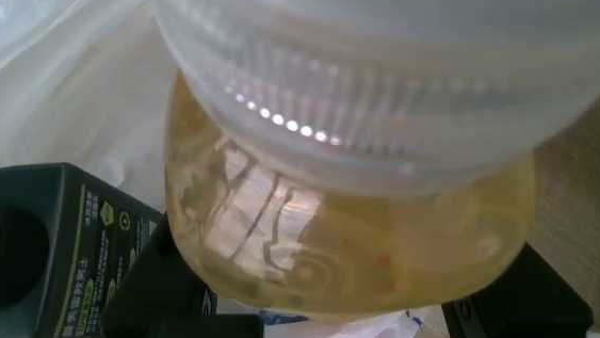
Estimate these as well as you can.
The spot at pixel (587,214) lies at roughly 0.193 m from the camera.
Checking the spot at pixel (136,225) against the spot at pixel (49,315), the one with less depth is the spot at pixel (49,315).
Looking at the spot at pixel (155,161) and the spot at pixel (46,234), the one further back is the spot at pixel (155,161).
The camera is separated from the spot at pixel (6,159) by 0.186 m.
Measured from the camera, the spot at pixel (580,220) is 0.192 m away.
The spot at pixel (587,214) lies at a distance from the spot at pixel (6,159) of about 0.321 m.
